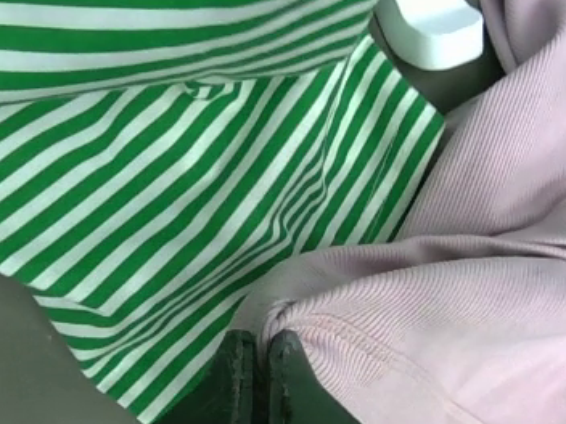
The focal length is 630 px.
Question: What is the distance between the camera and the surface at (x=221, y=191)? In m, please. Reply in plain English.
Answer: From the viewpoint of this photo, the surface at (x=221, y=191) is 0.209 m away.

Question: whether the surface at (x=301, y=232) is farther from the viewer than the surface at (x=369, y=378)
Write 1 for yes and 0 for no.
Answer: 1

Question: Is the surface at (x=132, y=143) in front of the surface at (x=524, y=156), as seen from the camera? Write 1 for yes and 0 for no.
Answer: 1

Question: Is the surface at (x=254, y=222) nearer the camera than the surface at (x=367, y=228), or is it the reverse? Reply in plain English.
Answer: Of the surface at (x=254, y=222) and the surface at (x=367, y=228), the shallower in depth is the surface at (x=254, y=222).

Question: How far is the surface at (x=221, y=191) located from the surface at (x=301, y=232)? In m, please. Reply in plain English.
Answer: The Euclidean distance from the surface at (x=221, y=191) to the surface at (x=301, y=232) measures 0.039 m.

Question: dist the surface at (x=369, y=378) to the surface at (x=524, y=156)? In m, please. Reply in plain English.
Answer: The Euclidean distance from the surface at (x=369, y=378) to the surface at (x=524, y=156) measures 0.113 m.

